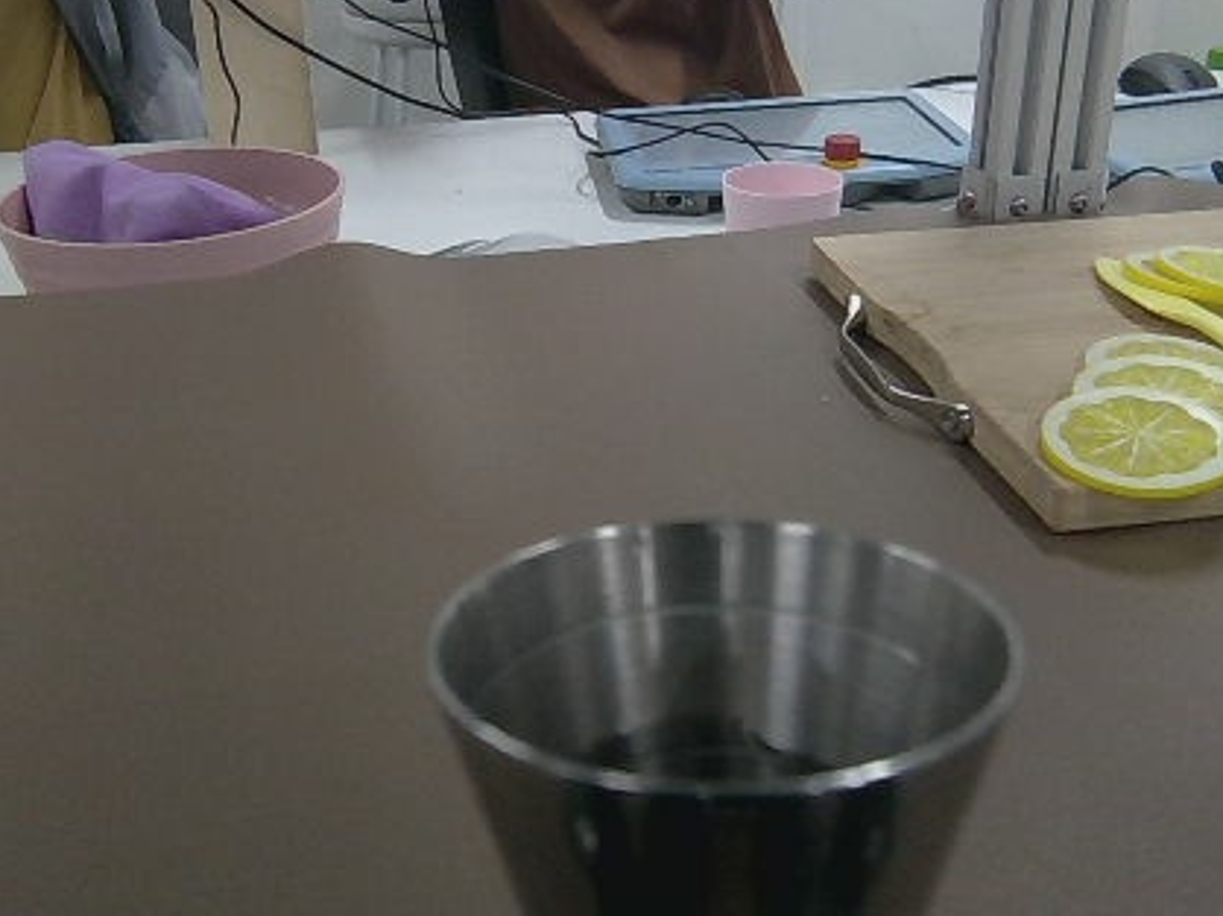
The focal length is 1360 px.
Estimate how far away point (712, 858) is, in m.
0.133
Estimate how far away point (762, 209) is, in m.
0.801
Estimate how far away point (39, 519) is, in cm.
43.6
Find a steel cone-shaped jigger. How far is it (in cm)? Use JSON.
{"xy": [724, 727], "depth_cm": 18.1}
